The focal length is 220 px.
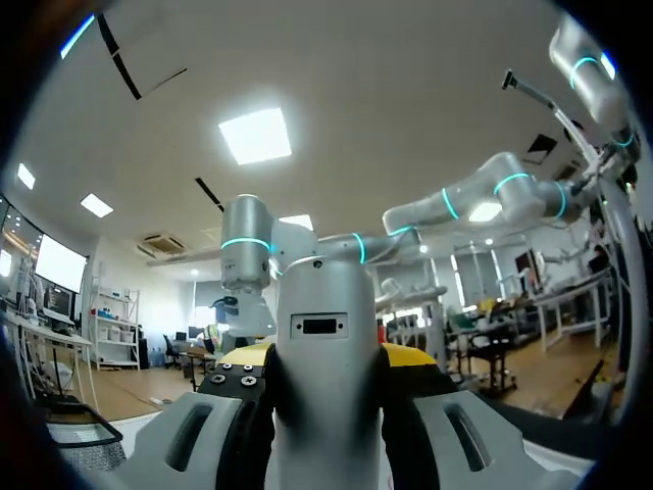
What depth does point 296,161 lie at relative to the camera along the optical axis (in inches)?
85.47

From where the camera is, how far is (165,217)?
2.603m

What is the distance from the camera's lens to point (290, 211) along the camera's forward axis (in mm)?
3052

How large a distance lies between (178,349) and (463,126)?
6.761m

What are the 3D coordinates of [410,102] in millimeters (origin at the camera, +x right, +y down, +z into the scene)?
(720, -1368, 1528)

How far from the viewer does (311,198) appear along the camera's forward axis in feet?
9.254

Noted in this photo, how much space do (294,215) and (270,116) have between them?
68.77 inches

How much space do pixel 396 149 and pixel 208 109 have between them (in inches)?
76.18

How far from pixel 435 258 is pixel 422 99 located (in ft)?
13.099

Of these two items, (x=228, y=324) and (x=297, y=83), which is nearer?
(x=228, y=324)

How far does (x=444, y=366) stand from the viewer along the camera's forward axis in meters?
1.722

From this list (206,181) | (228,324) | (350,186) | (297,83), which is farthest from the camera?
(350,186)

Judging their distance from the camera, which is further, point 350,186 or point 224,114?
point 350,186

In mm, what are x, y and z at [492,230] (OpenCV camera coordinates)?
(3715, -518, 3982)

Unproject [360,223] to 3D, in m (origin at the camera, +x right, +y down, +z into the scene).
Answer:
(0.483, -0.492, 3.560)

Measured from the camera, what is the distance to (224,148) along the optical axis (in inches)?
71.09

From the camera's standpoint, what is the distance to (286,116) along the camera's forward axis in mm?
1625

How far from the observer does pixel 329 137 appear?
191.0cm

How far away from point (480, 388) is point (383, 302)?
1442mm

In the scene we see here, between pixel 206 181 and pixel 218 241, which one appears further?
pixel 218 241

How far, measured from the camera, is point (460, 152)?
6.848 ft

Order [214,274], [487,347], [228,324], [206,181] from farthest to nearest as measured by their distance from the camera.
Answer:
[214,274]
[206,181]
[487,347]
[228,324]

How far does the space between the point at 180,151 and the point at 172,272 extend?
387.7 centimetres
